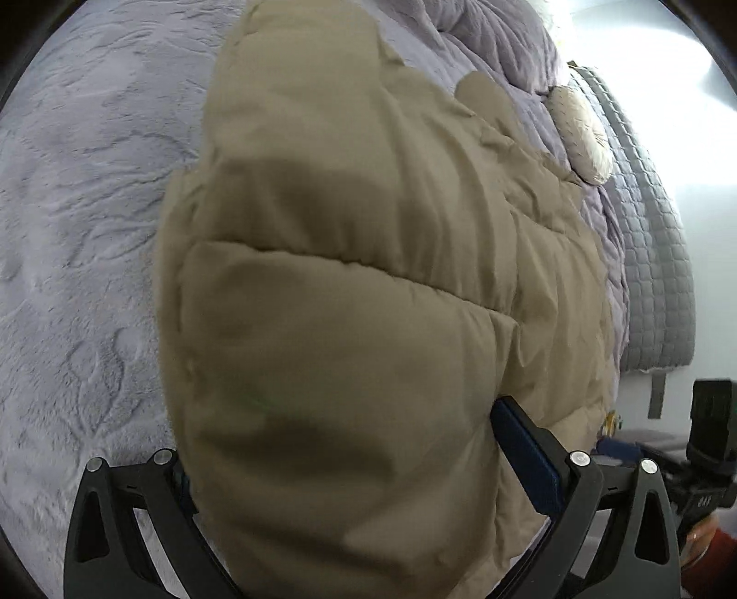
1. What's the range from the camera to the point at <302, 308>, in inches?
~2 in
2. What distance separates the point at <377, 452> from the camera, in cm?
~6 cm
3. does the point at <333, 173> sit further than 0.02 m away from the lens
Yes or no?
yes
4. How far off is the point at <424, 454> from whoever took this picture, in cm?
~7 cm
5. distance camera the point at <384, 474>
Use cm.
~6 cm
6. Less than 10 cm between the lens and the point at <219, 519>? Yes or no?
yes
